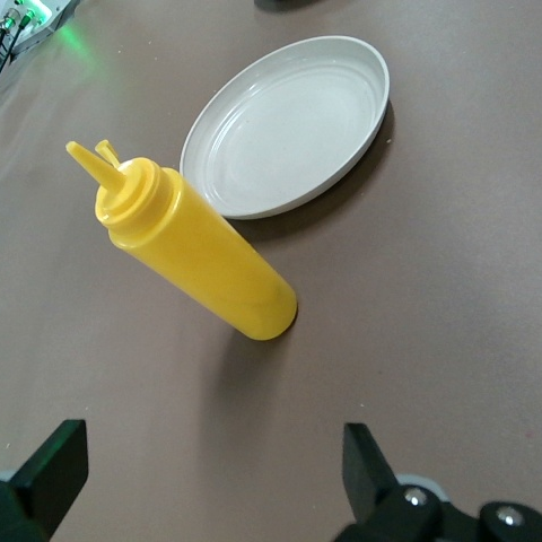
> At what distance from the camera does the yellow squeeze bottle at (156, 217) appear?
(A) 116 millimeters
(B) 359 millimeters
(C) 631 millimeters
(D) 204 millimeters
D
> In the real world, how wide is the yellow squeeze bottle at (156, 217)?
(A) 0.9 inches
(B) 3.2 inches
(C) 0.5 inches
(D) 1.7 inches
D
